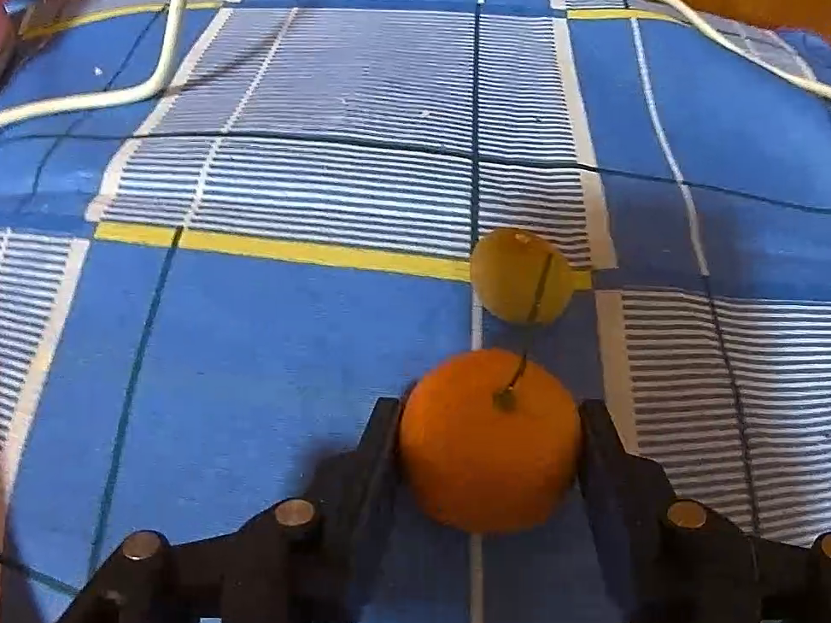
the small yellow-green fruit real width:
30 mm
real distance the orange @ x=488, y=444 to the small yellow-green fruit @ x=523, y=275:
52 mm
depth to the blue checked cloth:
182 mm
